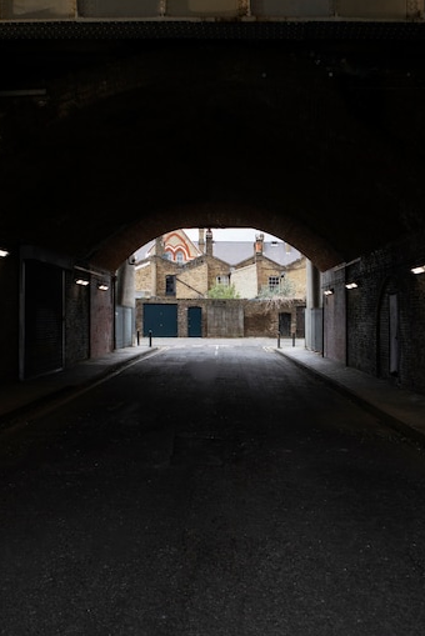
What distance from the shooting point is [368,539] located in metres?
4.36

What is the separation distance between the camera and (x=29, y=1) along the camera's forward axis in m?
6.74

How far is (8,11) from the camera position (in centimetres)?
671

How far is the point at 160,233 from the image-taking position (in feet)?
82.1

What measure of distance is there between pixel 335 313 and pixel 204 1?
1583 cm

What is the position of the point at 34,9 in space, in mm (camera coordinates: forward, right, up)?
(6738, -2200, 3813)

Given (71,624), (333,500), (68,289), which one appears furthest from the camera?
(68,289)

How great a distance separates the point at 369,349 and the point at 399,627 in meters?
13.7

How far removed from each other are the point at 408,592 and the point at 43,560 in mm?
2433

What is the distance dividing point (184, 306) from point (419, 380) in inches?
1461

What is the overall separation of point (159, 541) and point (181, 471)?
1.94 meters

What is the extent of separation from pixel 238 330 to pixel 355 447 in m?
39.5

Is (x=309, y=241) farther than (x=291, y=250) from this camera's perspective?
No

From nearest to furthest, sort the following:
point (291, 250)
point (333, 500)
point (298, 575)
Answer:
1. point (298, 575)
2. point (333, 500)
3. point (291, 250)

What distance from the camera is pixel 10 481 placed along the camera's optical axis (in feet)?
19.5

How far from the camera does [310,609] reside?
10.9ft

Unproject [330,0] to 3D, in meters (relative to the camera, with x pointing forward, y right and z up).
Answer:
(6.60, 1.44, 3.86)

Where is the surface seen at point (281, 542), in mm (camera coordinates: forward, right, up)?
(4286, 522, -1687)

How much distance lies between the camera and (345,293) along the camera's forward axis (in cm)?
1950

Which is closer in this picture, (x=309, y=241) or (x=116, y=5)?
(x=116, y=5)

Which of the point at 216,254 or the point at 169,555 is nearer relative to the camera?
the point at 169,555

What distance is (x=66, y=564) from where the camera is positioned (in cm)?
393

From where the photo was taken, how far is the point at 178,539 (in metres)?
4.36
